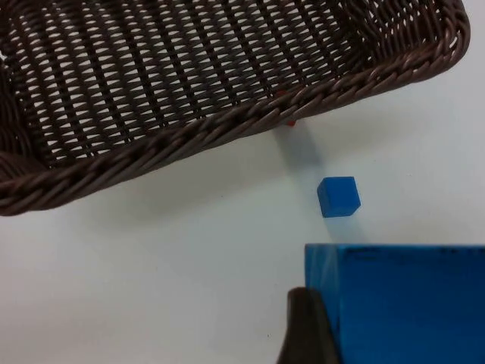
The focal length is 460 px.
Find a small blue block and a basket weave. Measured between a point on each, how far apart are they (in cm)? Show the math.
Small blue block: pixel (337, 192), depth ~ 41.6 cm
Basket weave: pixel (298, 60), depth ~ 44.8 cm
Difference in the image plane ~ 13.2 cm
Depth difference = 44.8 - 41.6 = 3.2 cm
Straight-line distance = sqrt(difference in the image plane**2 + depth difference**2) = sqrt(13.2**2 + 3.2**2) = 13.6 cm
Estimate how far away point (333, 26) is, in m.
0.469
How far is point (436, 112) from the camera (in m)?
0.510
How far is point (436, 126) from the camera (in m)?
0.502
